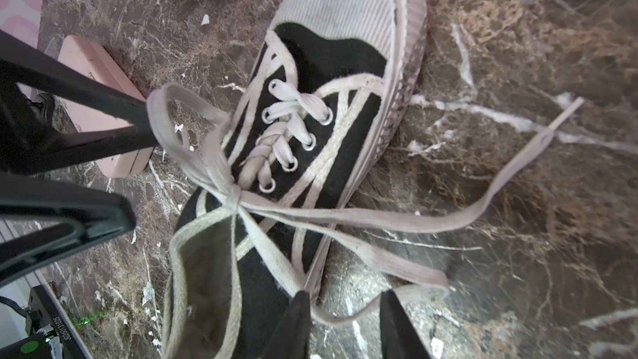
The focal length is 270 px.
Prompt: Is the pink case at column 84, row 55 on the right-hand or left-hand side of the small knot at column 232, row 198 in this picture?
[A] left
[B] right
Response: [A] left

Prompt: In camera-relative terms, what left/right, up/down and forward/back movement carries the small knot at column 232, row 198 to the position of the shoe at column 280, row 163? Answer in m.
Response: Right by 0.019 meters, up by 0.015 meters and forward by 0.015 meters.

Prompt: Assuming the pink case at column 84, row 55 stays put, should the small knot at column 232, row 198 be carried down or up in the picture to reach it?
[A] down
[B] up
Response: [B] up

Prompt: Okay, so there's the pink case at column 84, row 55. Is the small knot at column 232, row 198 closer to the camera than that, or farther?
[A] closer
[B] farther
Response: [A] closer

